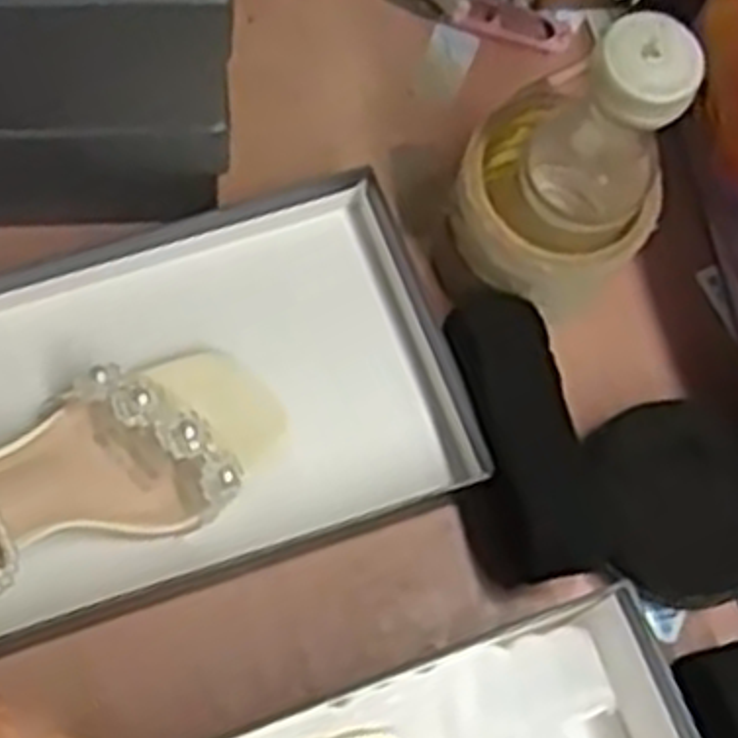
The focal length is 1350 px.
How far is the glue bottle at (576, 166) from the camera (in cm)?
57.2
